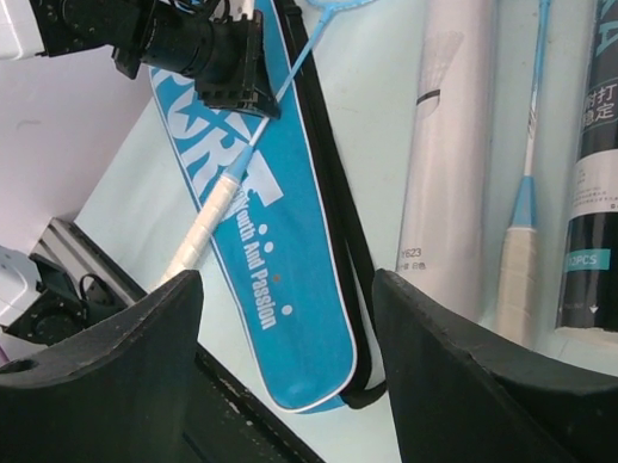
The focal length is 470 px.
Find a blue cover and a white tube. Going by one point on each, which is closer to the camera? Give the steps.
Blue cover: at (270, 239), depth ~ 50.2 cm
White tube: at (440, 259), depth ~ 34.9 cm
Depths: 34.9 < 50.2
Answer: white tube
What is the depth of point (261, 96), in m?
0.528
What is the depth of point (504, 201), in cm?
39.2
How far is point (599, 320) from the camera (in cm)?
27.9
